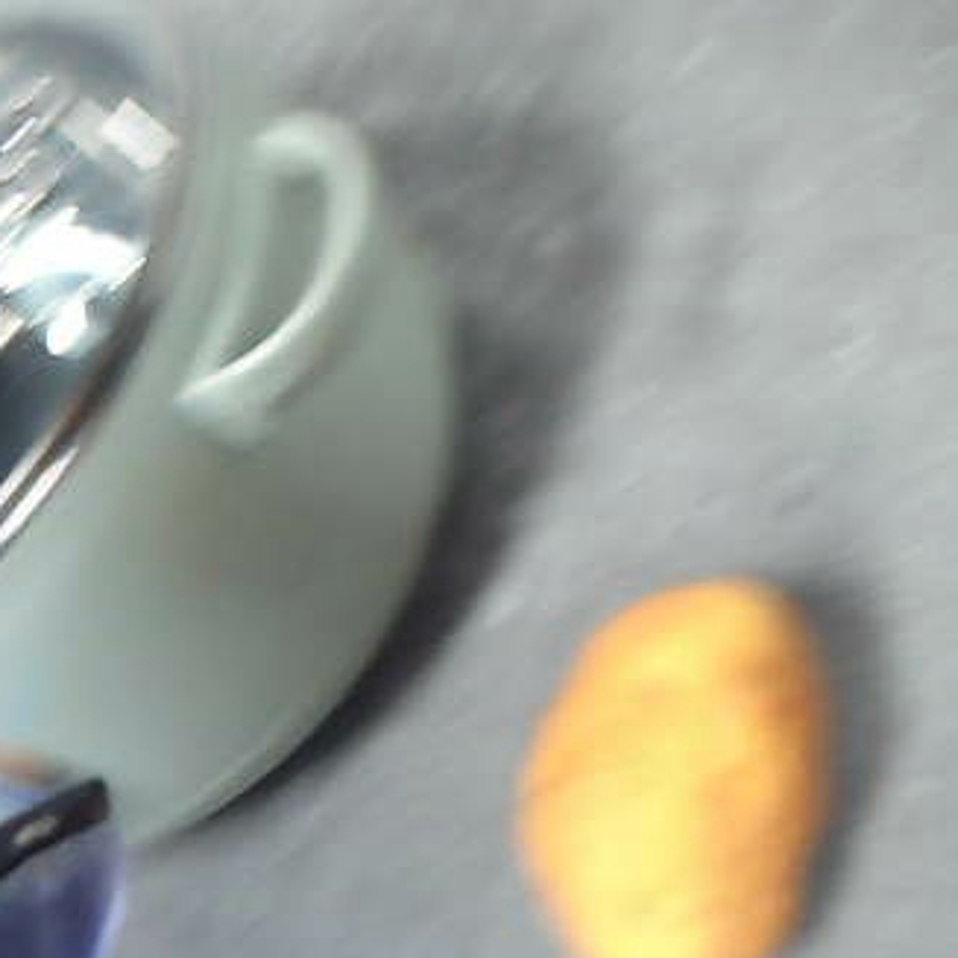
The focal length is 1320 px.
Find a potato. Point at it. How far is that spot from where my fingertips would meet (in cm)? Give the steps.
Where the fingertips would meet: pixel (570, 813), depth: about 13.4 cm
Potato: pixel (681, 783), depth: about 27.3 cm
Ahead = object depth - fingertip depth = 27.3 - 13.4 = 13.9 cm
Right of the fingertips: about 2.3 cm
Down from the fingertips: about 2.1 cm
Straight-line distance = sqrt(ahead^2 + right^2 + down^2) = sqrt(13.9^2 + 2.3^2 + 2.1^2) = 14.2 cm
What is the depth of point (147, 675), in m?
0.307
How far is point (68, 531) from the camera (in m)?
0.274
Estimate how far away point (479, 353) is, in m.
0.415
